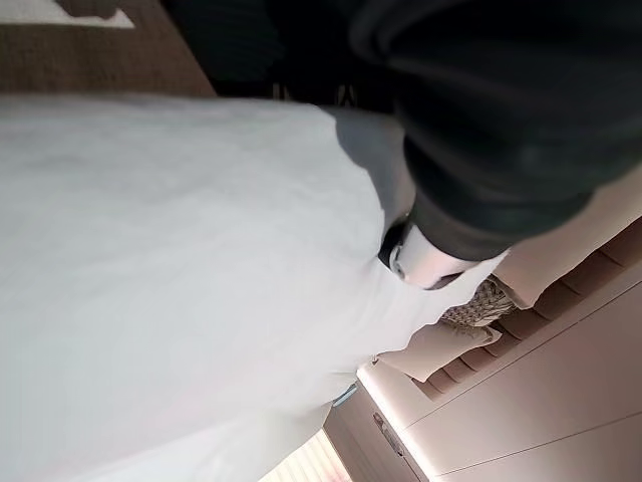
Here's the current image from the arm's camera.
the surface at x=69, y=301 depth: 86 millimetres.
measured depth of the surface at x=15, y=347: 82 millimetres.
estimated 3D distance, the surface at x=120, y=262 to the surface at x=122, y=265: 1 millimetre.
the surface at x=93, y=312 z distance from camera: 90 millimetres.
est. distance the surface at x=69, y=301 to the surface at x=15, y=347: 17 millimetres.
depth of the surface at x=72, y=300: 86 millimetres.
